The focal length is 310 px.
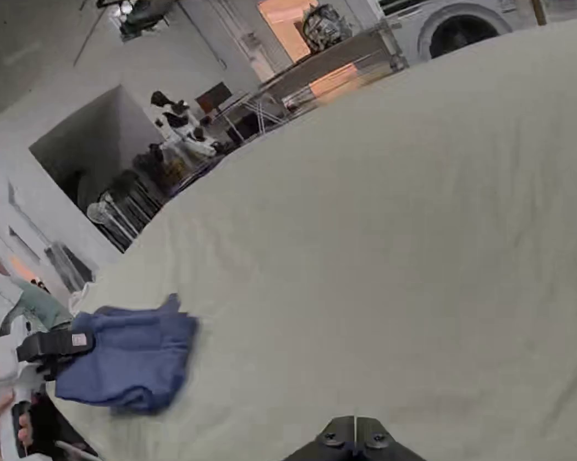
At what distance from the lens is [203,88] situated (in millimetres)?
5775

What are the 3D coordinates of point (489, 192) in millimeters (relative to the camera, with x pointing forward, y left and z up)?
(249, -183, 42)

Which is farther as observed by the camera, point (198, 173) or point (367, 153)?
point (198, 173)

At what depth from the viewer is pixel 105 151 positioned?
18.866 feet

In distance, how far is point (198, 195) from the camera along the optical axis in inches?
40.59

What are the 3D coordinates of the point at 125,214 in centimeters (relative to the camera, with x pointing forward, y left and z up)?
(467.7, 262.5, 34.1)

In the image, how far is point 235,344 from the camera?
31.2cm

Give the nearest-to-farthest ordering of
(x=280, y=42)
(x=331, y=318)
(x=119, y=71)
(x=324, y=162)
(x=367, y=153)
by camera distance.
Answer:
(x=331, y=318), (x=367, y=153), (x=324, y=162), (x=119, y=71), (x=280, y=42)

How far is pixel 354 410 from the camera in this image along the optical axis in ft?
0.579

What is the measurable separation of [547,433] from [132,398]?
0.410 m

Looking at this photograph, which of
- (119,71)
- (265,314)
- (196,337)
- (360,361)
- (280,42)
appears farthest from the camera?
(280,42)

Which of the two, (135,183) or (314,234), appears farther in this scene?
(135,183)

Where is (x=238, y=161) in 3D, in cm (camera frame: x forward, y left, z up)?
(109.6, 18.0, 24.5)

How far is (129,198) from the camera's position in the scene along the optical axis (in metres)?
4.741

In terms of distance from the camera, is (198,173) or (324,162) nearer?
(324,162)

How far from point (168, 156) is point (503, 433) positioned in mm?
5603

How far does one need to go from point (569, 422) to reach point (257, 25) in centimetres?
734.6

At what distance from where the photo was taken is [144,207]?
506.3cm

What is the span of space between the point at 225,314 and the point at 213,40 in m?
6.862

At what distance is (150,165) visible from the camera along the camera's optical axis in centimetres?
481.9

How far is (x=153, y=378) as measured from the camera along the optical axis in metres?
0.332

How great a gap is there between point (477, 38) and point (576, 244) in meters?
1.477

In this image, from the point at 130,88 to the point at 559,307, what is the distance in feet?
19.718
